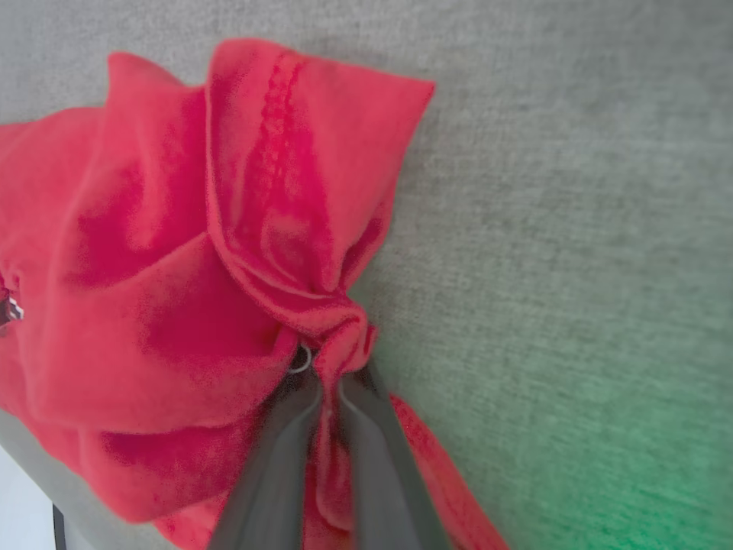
**Question:** Tell me the distance between the spot at <728, 344> and the spot at <363, 260>.
[1] 0.09 metres
[2] 0.07 metres
[3] 0.05 metres
**Answer:** [2]

**Question:** Give me the direct distance from the spot at <539, 243> to the spot at <43, 232>.
[1] 0.09 metres
[2] 0.17 metres
**Answer:** [2]

**Question:** Is the spot at <539, 243> farther from the camera than the spot at <43, 232>?
[1] Yes
[2] No
**Answer:** [2]

